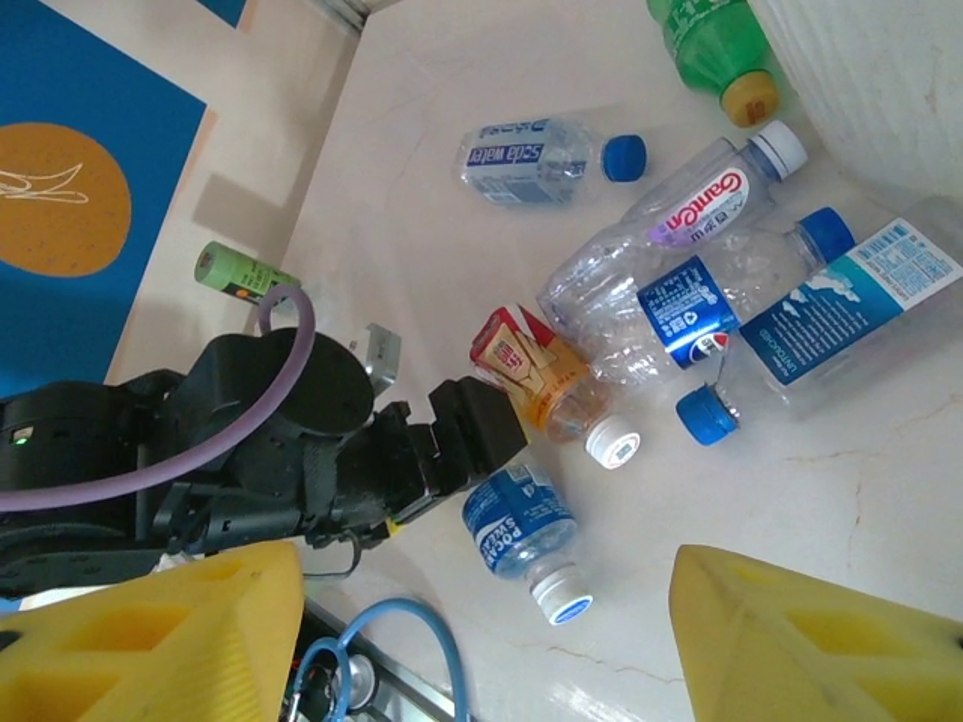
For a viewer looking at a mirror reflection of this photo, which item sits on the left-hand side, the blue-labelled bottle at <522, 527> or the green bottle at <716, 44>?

the green bottle

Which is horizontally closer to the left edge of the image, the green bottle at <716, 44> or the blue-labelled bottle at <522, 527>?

the blue-labelled bottle

